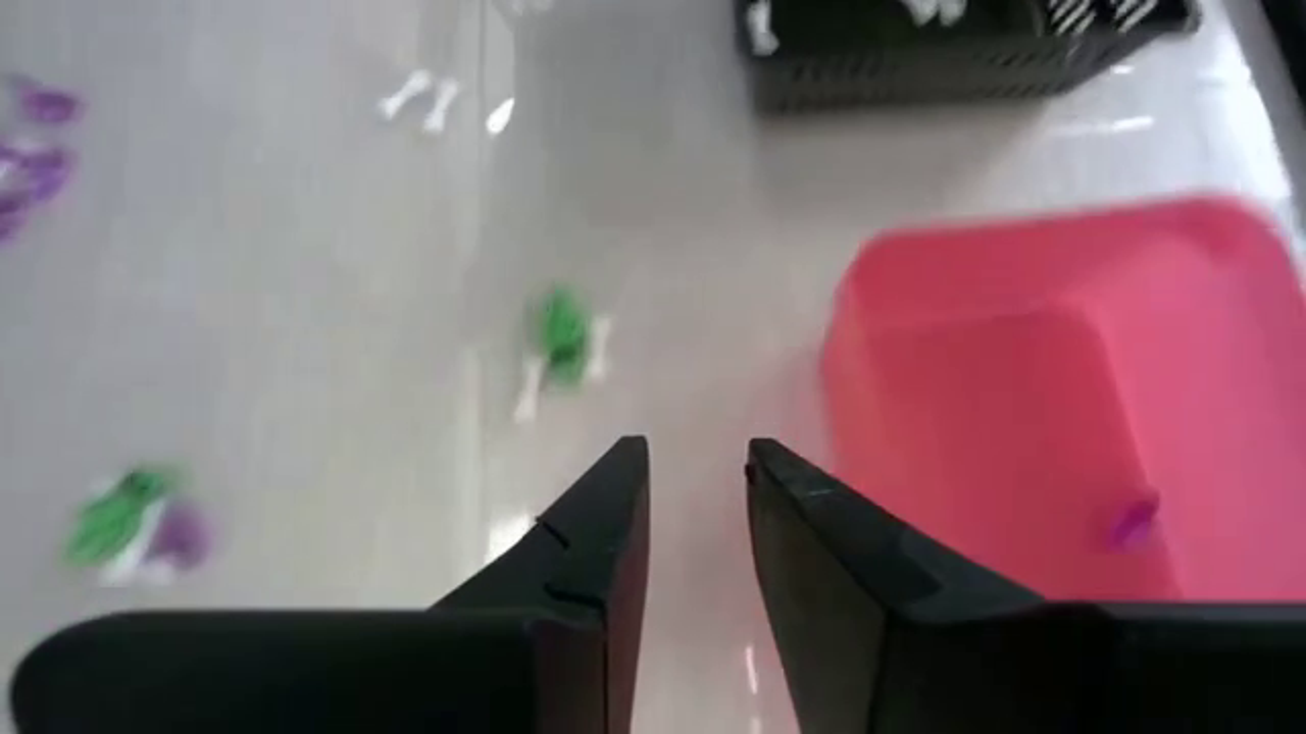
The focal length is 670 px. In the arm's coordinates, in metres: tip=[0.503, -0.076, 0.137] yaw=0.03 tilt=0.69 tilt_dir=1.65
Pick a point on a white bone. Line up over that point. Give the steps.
White bone: at (419, 80)
Spot straight below the gripper: (695, 535)
Gap right in the picture: about -0.113 m
Gap up in the picture: about 0.183 m
Picture right, in the arm's axes = (cos(yaw), sin(yaw)) = (cos(0.03), sin(0.03)) = (1.000, 0.030)
Picture up, in the arm's axes = (-sin(yaw), cos(yaw)) = (-0.030, 1.000)
Move = gap right * picture right + gap up * picture up = -0.113 * (1.000, 0.030) + 0.183 * (-0.030, 1.000) = (-0.118, 0.180) m
Target = tip + move = (0.503, -0.076) + (-0.118, 0.180) = (0.385, 0.104) m
Length of the move = sqrt((-0.118)^2 + 0.180^2) = 0.215 m
Lined up before the move (within 0.02 m)? 0.215 >= 0.02, so no
